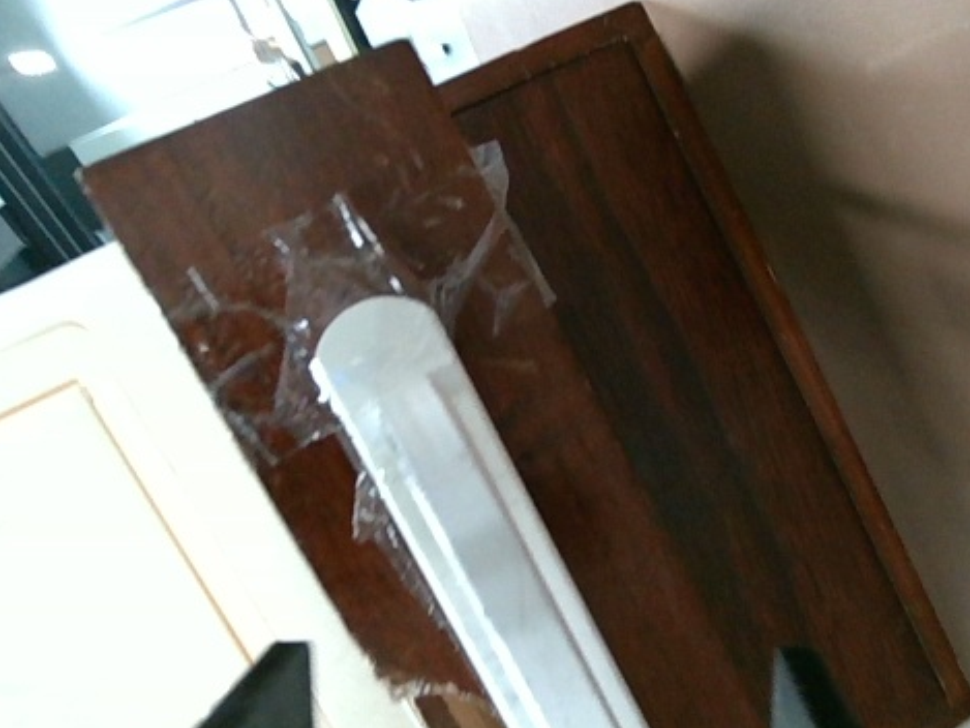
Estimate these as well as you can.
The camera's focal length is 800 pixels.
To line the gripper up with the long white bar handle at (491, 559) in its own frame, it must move 0.008 m up.
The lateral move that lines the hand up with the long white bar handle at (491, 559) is 0.011 m to the left.
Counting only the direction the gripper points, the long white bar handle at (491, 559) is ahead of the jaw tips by 0.011 m.
